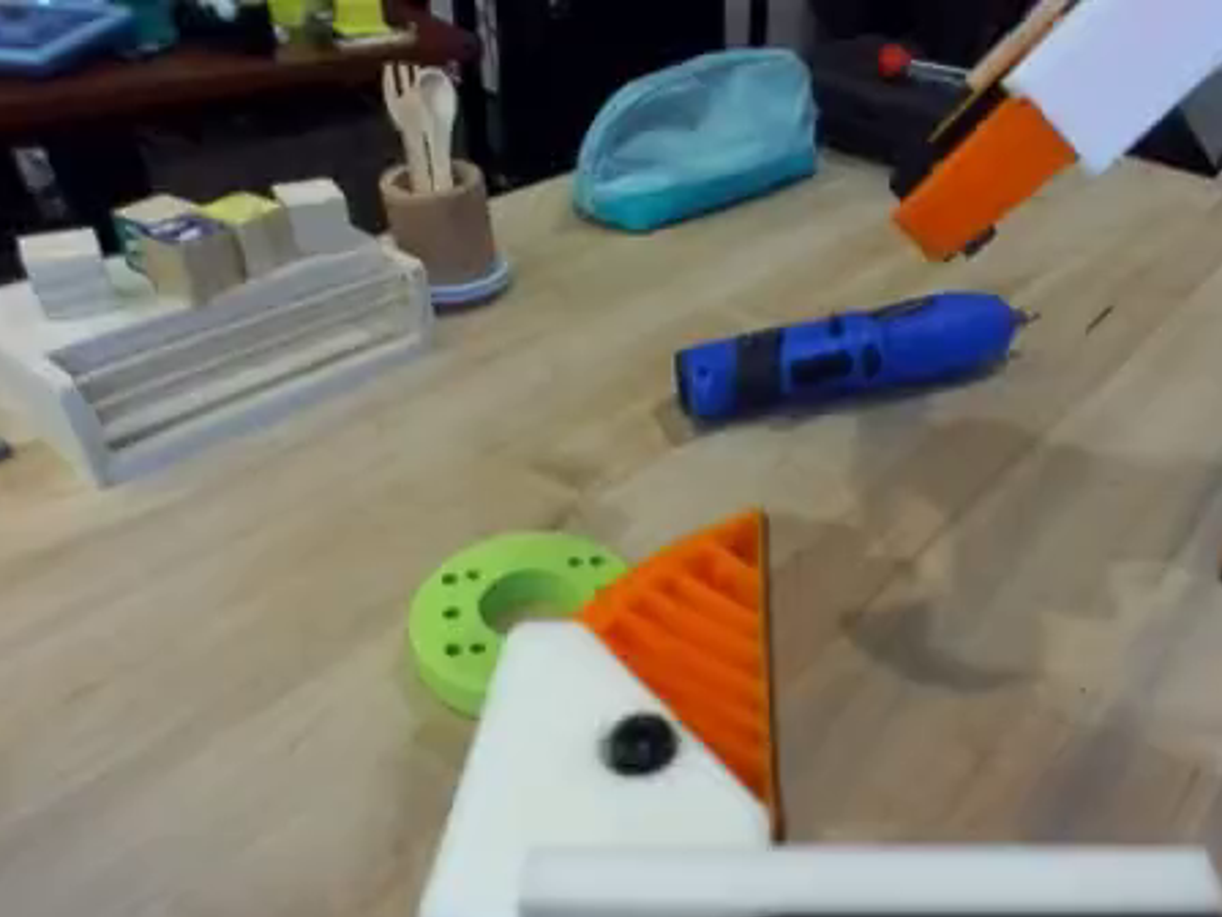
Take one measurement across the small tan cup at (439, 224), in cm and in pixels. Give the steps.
Actual size ~ 5.6 cm
Edge pixels: (392, 232), (489, 216)
Size in the image = sqrt((489 - 392)**2 + (232 - 216)**2) = 98 px
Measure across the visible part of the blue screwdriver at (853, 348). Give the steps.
Actual size ~ 4.2 cm
Edge pixels: (847, 315), (862, 392)
Size in the image = sqrt((862 - 847)**2 + (392 - 315)**2) = 78 px
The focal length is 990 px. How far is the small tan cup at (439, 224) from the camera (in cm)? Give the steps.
Depth = focal length * actual size / size in the image = 990 * 5.6 / 98 = 56.6 cm
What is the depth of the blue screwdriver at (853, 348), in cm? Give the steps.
Depth = focal length * actual size / size in the image = 990 * 4.2 / 78 = 53.3 cm
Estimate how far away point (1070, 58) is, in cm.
23.1
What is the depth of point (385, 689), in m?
0.367
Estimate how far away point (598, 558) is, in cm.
40.3
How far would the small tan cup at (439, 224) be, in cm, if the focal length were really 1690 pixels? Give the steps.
Depth = focal length * actual size / size in the image = 1690 * 5.6 / 98 = 96.6 cm
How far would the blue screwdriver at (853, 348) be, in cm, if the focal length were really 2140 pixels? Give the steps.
Depth = focal length * actual size / size in the image = 2140 * 4.2 / 78 = 115.2 cm
